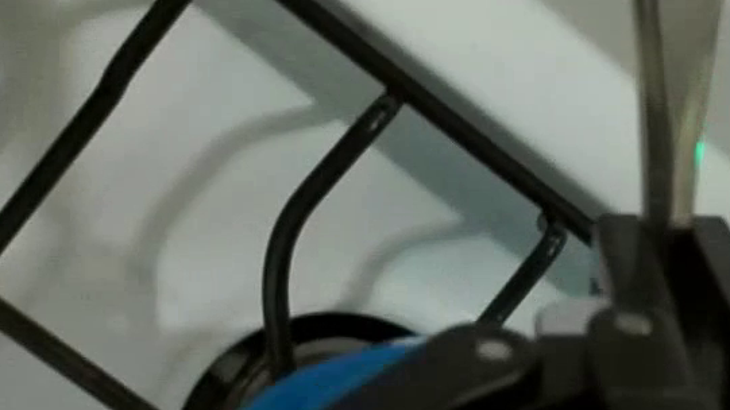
### What depth would a depth sensor at the camera report for the surface at (582, 349)?
~12.6 centimetres

### Looking at this photo, what's the depth of the surface at (391, 49)?
~28.4 centimetres

### What is the true 3D distance from the surface at (454, 78) to the surface at (582, 349)?
~16.6 centimetres

### In the actual world, the surface at (15, 166) is how far from the surface at (161, 246)?
~4.9 centimetres

